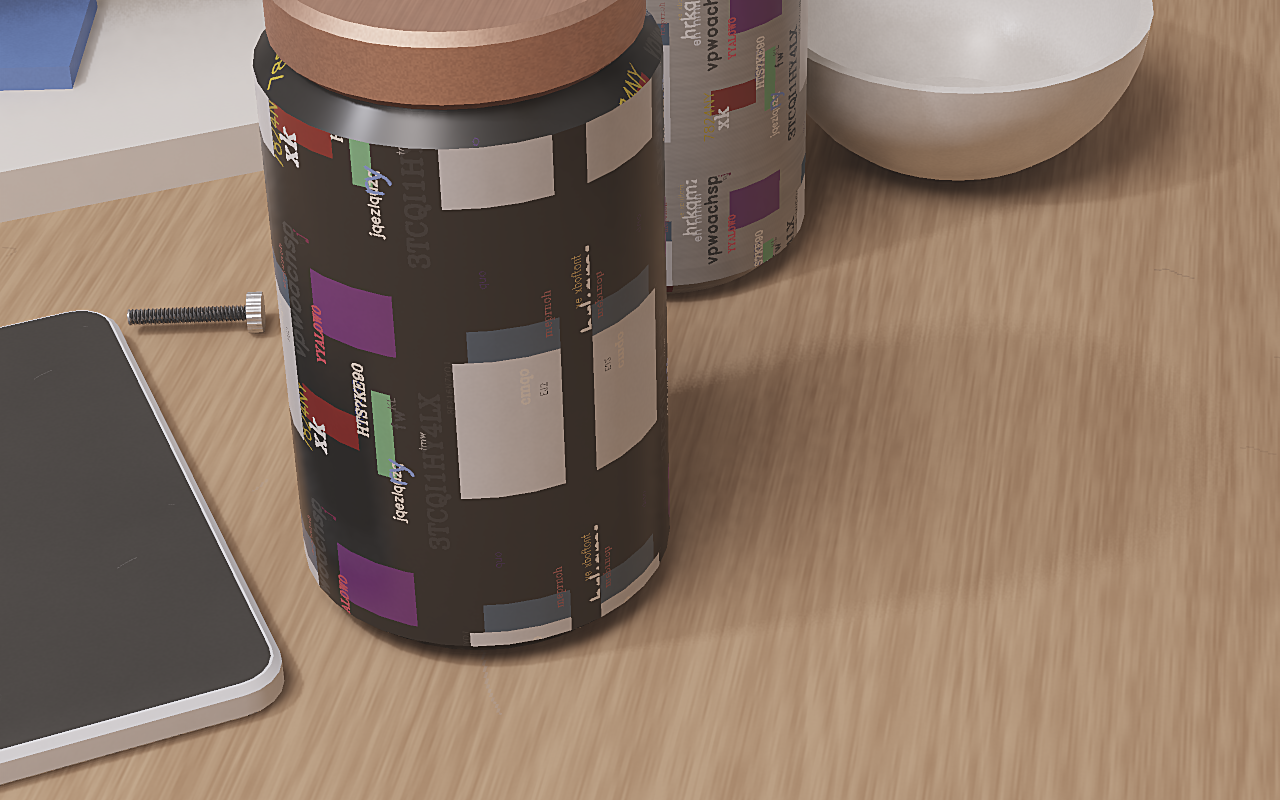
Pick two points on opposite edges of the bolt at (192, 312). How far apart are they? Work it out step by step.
Physical size ≈ 3.2 cm
Edges: (127, 312), (264, 312)
Apparent size = 264 - 127 = 137 px
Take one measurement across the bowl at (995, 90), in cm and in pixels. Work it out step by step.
Physical size ≈ 7.7 cm
Edges: (807, 90), (1124, 90)
Apparent size = 1124 - 807 = 317 px
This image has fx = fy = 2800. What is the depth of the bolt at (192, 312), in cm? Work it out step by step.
Depth = focal length × physical size / apparent size = 2800 × 3.2 / 137 = 65.4 cm
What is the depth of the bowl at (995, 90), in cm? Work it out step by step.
Depth = focal length × physical size / apparent size = 2800 × 7.7 / 317 = 68.0 cm
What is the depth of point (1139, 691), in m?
0.54
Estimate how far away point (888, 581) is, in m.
0.57
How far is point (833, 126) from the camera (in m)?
0.69
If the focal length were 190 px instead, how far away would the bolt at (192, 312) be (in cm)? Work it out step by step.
Depth = focal length × physical size / apparent size = 190 × 3.2 / 137 = 4.4 cm
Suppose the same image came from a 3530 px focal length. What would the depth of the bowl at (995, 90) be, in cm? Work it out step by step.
Depth = focal length × physical size / apparent size = 3530 × 7.7 / 317 = 85.7 cm
